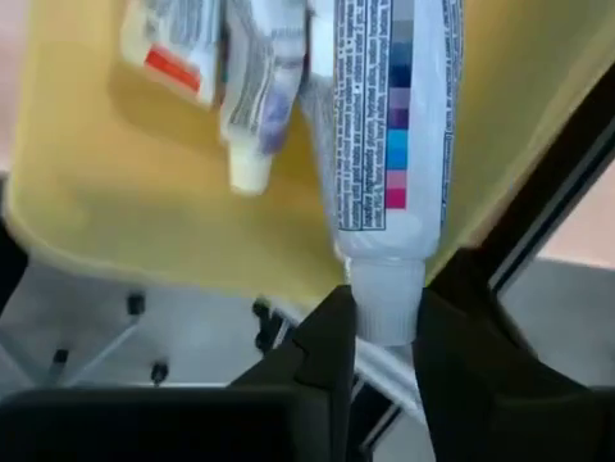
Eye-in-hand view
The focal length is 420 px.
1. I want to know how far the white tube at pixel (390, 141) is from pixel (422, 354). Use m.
roughly 0.046 metres
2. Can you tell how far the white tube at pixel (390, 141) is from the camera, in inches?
It's 3.1 inches away.
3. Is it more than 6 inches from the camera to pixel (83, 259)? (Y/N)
N
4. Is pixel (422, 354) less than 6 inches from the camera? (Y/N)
Y
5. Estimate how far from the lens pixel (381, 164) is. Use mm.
Depth: 81 millimetres.
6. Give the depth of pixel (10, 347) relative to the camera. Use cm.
Depth: 147.9 centimetres.
